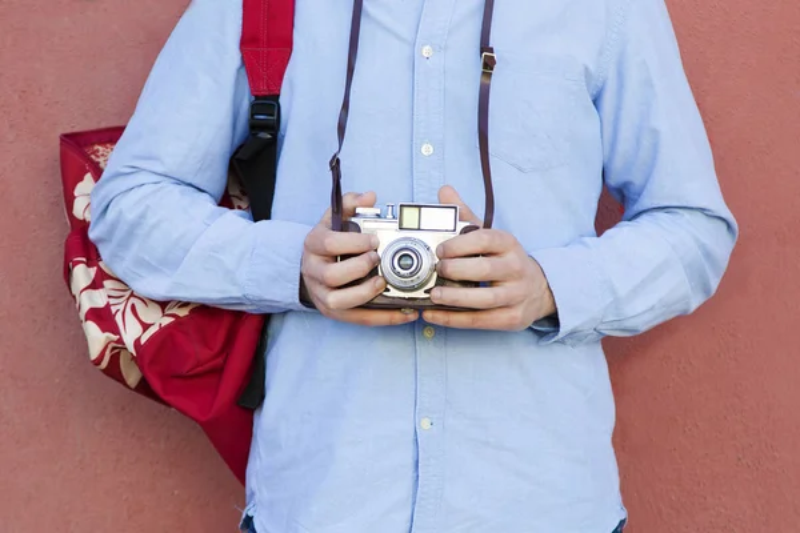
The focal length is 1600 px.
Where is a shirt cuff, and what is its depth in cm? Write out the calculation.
Position in the image: (572, 293)
Endpoints: (570, 245), (574, 343)
Apparent size = √((574 − 570)² + (343 − 245)²) = 98 px
Actual size ≈ 9.0 cm
Distance = focal length × actual size ÷ apparent size = 1600 × 9.0 ÷ 98 = 146.9 cm
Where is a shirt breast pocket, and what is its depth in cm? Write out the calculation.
Position in the image: (534, 111)
Endpoints: (527, 172), (540, 56)
Apparent size = √((540 − 527)² + (172 − 56)²) = 117 px
Actual size ≈ 11.2 cm
Distance = focal length × actual size ÷ apparent size = 1600 × 11.2 ÷ 117 = 153.2 cm
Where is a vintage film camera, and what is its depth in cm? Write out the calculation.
Position in the image: (410, 249)
Endpoints: (406, 307), (412, 204)
Apparent size = √((412 − 406)² + (307 − 204)²) = 103 px
Actual size ≈ 8.9 cm
Distance = focal length × actual size ÷ apparent size = 1600 × 8.9 ÷ 103 = 138.3 cm
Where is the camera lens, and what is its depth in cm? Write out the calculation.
Position in the image: (407, 264)
Endpoints: (380, 268), (435, 260)
Apparent size = √((435 − 380)² + (268 − 260)²) = 56 px
Actual size ≈ 4.7 cm
Distance = focal length × actual size ÷ apparent size = 1600 × 4.7 ÷ 56 = 134.3 cm
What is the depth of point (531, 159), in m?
1.536
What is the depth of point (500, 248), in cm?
139.2
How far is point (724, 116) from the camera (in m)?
1.785
